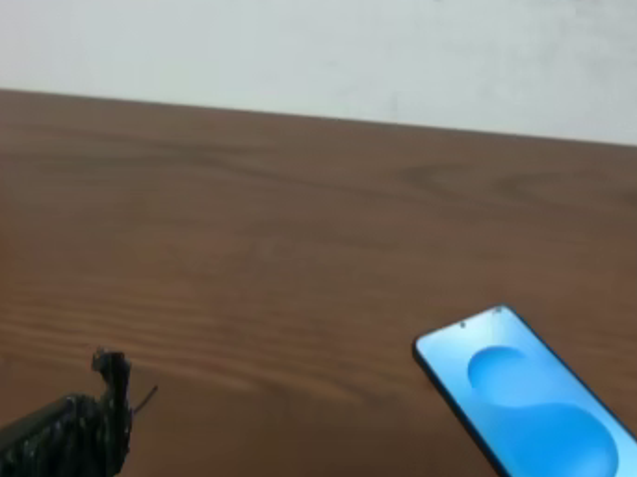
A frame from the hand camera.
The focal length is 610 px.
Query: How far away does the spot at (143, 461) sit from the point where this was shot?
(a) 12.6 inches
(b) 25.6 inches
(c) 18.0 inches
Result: a
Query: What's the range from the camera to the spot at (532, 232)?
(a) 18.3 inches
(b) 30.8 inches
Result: a
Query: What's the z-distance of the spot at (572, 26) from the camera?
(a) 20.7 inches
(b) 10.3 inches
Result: a
